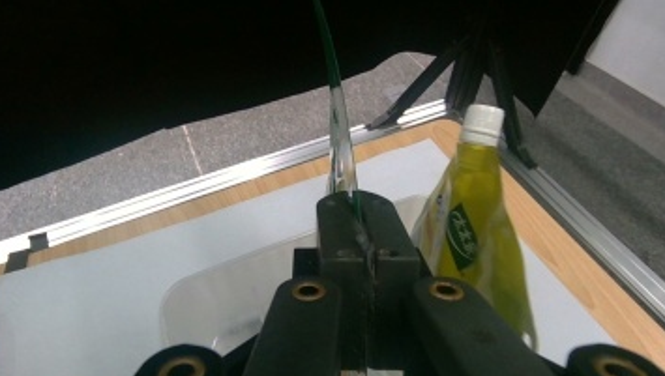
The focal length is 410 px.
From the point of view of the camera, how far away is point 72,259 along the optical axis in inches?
15.82

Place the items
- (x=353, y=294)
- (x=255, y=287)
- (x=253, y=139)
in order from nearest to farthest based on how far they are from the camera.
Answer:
1. (x=353, y=294)
2. (x=255, y=287)
3. (x=253, y=139)

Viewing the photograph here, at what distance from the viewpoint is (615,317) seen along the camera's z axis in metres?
0.39

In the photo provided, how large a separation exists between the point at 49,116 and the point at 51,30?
0.25 m

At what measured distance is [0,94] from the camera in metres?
0.98

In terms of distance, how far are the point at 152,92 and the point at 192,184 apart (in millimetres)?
297

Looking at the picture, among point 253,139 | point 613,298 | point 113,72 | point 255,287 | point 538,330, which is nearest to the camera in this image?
point 255,287

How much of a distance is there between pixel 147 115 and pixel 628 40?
161.0 cm

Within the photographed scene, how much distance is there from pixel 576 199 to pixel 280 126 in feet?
3.25

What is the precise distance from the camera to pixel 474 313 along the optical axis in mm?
65

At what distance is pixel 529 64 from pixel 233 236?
1.17 meters

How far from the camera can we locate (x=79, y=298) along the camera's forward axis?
374 millimetres

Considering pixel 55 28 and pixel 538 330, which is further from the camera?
pixel 55 28

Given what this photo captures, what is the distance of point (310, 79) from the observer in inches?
54.65

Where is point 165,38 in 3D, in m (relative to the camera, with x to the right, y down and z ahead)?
(-0.439, -0.395, 1.064)

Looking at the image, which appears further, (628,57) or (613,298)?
(628,57)

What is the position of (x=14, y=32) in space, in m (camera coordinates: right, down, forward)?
(-0.726, -0.355, 0.904)

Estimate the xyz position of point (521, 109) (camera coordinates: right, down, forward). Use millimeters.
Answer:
(691, -288, 1526)

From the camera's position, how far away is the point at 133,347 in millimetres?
346

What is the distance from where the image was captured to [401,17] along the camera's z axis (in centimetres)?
133.5

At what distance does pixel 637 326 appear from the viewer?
380 mm

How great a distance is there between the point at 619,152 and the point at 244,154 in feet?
4.14

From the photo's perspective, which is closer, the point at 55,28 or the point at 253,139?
the point at 55,28
